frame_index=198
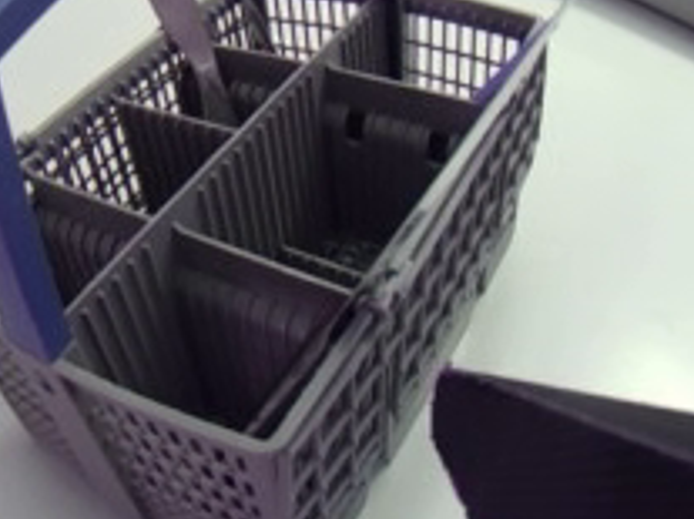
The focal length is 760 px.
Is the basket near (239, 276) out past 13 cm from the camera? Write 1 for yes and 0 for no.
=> 1
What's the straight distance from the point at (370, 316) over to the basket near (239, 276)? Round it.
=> A string stretched from the point at (370, 316) to the basket near (239, 276) would measure 5 cm.
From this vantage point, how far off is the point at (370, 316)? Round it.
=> Along the camera's viewing axis, the point at (370, 316) is 20 cm out.
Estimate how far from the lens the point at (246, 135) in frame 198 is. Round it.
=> The distance between the camera and the point at (246, 135) in frame 198 comes out to 26 cm.
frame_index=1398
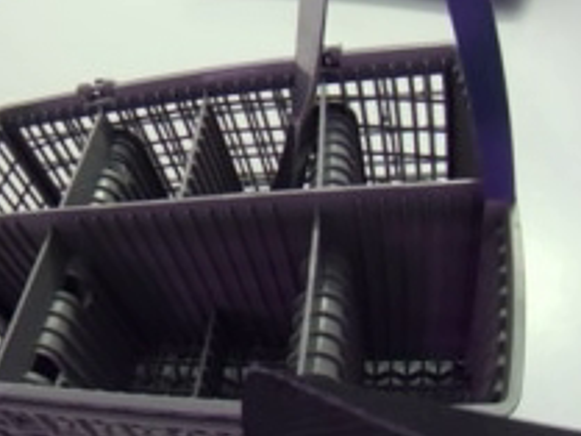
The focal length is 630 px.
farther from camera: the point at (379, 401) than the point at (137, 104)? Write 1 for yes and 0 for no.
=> 0
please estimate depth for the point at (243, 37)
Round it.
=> The camera sees the point at (243, 37) at a depth of 49 cm.
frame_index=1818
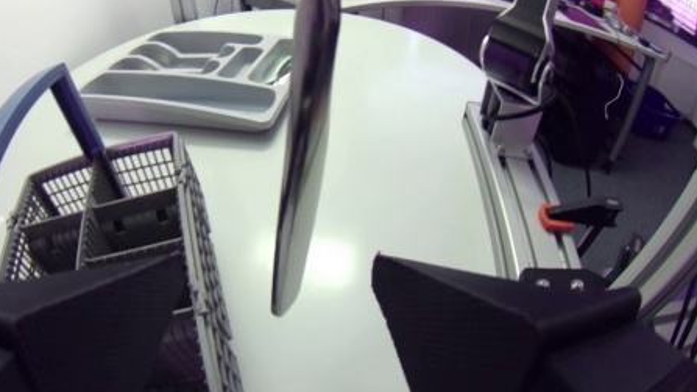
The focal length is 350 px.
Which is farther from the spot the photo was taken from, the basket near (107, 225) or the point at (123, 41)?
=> Depth comparison of the basket near (107, 225) and the point at (123, 41): the farther is the point at (123, 41).
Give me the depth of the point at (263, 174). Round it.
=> From where the picture was taken, the point at (263, 174) is about 40 cm away.
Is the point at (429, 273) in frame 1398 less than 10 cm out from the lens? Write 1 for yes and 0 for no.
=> 0
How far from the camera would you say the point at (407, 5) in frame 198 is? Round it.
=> The camera is separated from the point at (407, 5) in frame 198 by 32 cm.
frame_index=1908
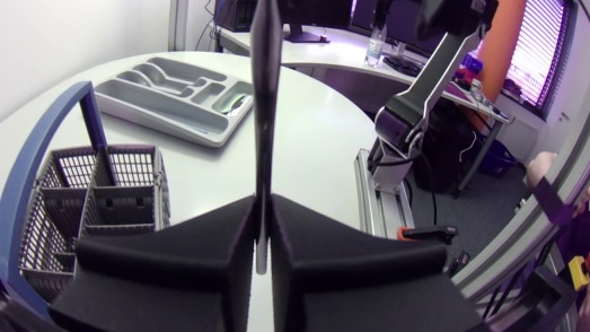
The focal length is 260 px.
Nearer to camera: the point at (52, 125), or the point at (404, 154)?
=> For the point at (52, 125) versus the point at (404, 154), closer to the camera is the point at (52, 125).
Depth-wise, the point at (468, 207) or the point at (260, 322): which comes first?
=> Of the point at (468, 207) and the point at (260, 322), nearest the camera position is the point at (260, 322).
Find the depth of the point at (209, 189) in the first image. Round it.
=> The depth of the point at (209, 189) in the first image is 24 cm.
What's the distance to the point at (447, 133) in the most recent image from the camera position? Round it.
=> The estimated depth of the point at (447, 133) in the most recent image from the camera is 153 cm.
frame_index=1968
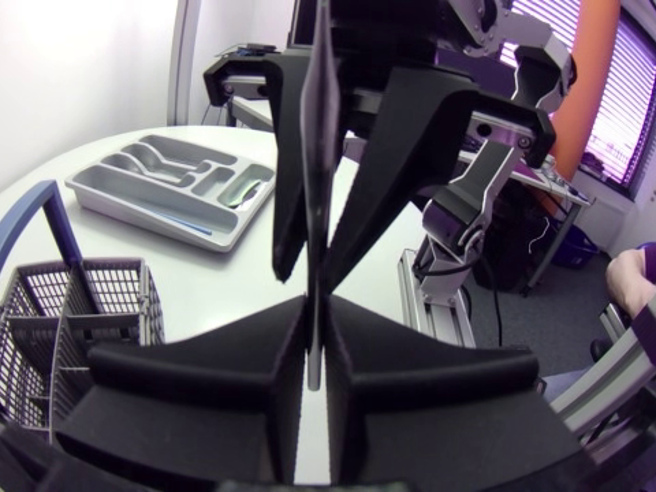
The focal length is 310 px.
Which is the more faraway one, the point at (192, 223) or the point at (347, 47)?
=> Between the point at (192, 223) and the point at (347, 47), the greater distance from the camera belongs to the point at (192, 223).
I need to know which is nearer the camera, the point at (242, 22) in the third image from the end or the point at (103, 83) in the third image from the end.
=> The nearer to the camera, of the point at (242, 22) in the third image from the end and the point at (103, 83) in the third image from the end, is the point at (103, 83) in the third image from the end.
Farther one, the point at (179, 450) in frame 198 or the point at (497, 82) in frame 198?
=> Looking at the point at (179, 450) in frame 198 and the point at (497, 82) in frame 198, the one further back is the point at (497, 82) in frame 198.
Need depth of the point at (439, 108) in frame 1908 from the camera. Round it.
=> Along the camera's viewing axis, the point at (439, 108) in frame 1908 is 170 cm out.
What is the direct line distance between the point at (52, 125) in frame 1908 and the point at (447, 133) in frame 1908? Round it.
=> The estimated distance from the point at (447, 133) in frame 1908 to the point at (52, 125) in frame 1908 is 187 cm.
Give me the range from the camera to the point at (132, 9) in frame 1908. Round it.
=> The range from the camera to the point at (132, 9) in frame 1908 is 75 cm.
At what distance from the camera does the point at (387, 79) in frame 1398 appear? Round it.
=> The point at (387, 79) in frame 1398 is at a depth of 26 cm.
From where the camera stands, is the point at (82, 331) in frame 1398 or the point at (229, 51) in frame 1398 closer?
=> In the comparison between the point at (82, 331) in frame 1398 and the point at (229, 51) in frame 1398, the closer to the camera is the point at (82, 331) in frame 1398.
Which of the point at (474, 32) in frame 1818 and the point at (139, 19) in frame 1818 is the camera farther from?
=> Between the point at (474, 32) in frame 1818 and the point at (139, 19) in frame 1818, the greater distance from the camera belongs to the point at (474, 32) in frame 1818.
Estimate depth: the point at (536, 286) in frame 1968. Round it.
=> The point at (536, 286) in frame 1968 lies at roughly 186 cm from the camera.
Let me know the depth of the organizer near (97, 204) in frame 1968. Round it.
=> By my estimate, the organizer near (97, 204) in frame 1968 is 43 cm from the camera.
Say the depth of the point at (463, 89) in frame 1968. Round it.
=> The camera depth at the point at (463, 89) in frame 1968 is 9 cm.
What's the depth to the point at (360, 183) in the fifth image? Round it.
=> The point at (360, 183) in the fifth image sits 8 cm from the camera.
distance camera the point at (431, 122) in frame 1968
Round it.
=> In camera coordinates, the point at (431, 122) in frame 1968 has a depth of 9 cm.
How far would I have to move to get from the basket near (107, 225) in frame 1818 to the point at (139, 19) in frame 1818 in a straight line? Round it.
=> The segment joining the basket near (107, 225) in frame 1818 and the point at (139, 19) in frame 1818 has a length of 105 cm.
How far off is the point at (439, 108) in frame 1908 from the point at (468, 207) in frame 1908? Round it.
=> The point at (468, 207) in frame 1908 and the point at (439, 108) in frame 1908 are 83 cm apart.
